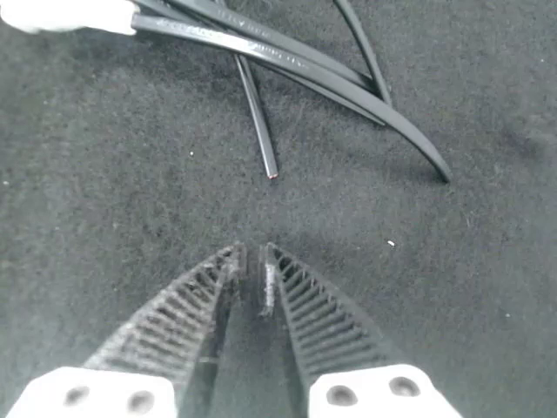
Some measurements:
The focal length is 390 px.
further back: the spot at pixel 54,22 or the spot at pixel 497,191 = spot at pixel 497,191
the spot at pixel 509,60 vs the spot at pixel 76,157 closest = spot at pixel 76,157
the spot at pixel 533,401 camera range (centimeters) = 14.6
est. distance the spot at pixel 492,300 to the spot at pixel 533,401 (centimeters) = 4.1
